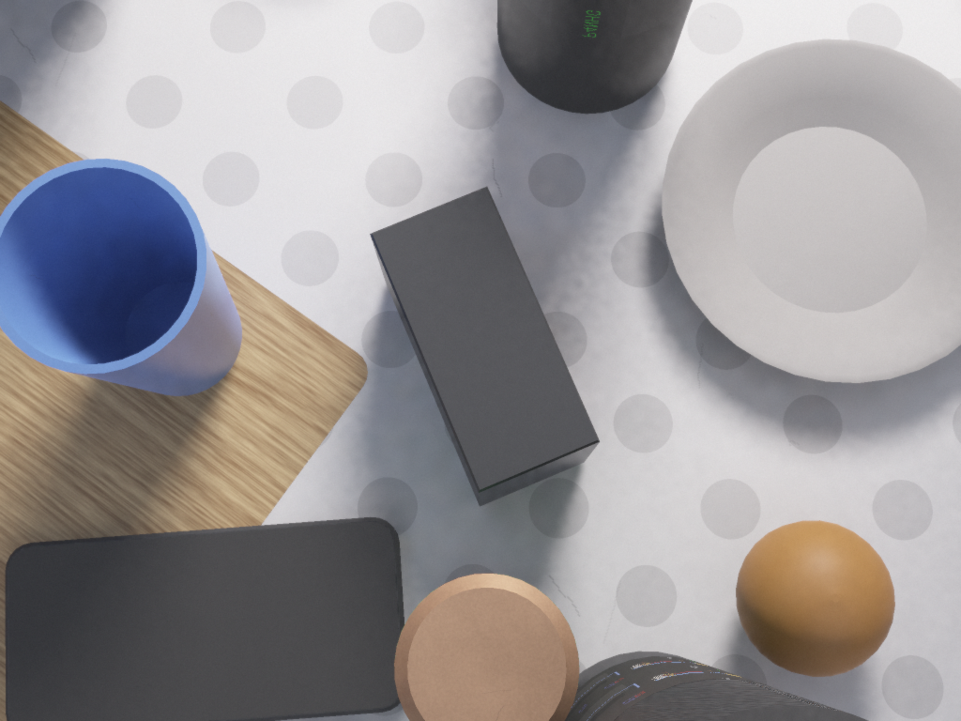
The cup at x=115, y=280 — depth in cm?
roughly 47.6 centimetres

The box at x=484, y=345 — depth in cm?
roughly 42.9 centimetres

The ball at x=815, y=598 — depth in cm?
roughly 42.8 centimetres

The can at x=486, y=654 — depth in cm?
roughly 34.9 centimetres

